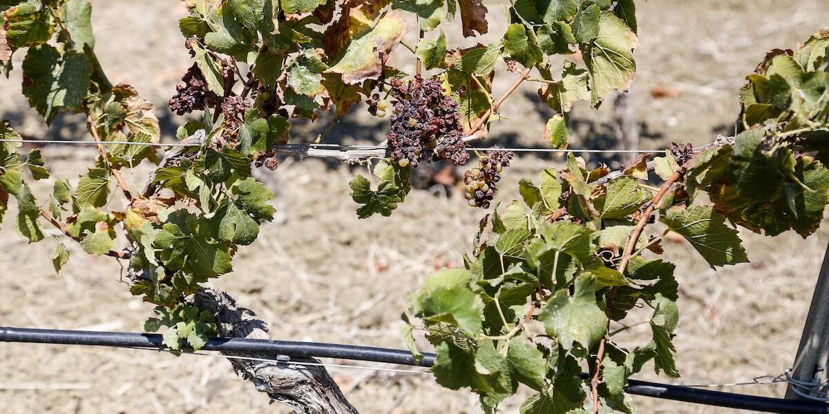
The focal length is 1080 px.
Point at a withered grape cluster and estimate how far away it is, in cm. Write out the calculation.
Location: (424, 123)
Edge pixels: (398, 79), (456, 165)
Apparent span = sqrt((456 - 398)**2 + (165 - 79)**2) = 104 px
True span ~ 11.4 cm
Distance from the camera = focal length * true span / apparent span = 1080 * 11.4 / 104 = 118.4 cm
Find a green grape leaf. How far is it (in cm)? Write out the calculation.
Location: (610, 57)
Edge pixels: (597, 105), (615, 16)
Apparent span = sqrt((615 - 597)**2 + (105 - 16)**2) = 91 px
True span ~ 10.2 cm
Distance from the camera = focal length * true span / apparent span = 1080 * 10.2 / 91 = 121.1 cm
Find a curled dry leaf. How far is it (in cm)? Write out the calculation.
Location: (372, 50)
Edge pixels: (342, 80), (402, 16)
Apparent span = sqrt((402 - 342)**2 + (80 - 16)**2) = 88 px
True span ~ 9.7 cm
Distance from the camera = focal length * true span / apparent span = 1080 * 9.7 / 88 = 119.0 cm
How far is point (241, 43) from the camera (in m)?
1.209
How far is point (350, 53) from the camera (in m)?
1.202
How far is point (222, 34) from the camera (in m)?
1.203
